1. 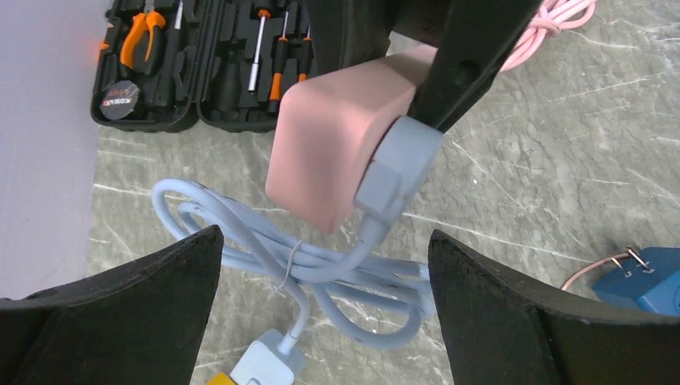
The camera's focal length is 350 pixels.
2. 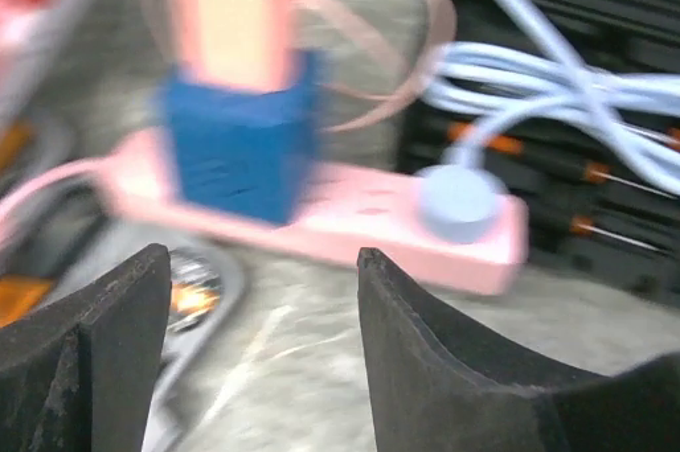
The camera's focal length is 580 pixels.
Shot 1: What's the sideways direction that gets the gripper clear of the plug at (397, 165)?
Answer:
left
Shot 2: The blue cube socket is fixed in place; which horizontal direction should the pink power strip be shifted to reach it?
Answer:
left
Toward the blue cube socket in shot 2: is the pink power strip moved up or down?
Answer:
up
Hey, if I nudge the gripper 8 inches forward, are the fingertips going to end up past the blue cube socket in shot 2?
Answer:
yes
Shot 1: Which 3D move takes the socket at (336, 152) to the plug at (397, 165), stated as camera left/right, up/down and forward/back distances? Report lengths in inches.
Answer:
right: 0.7, down: 0.1 and forward: 0.4
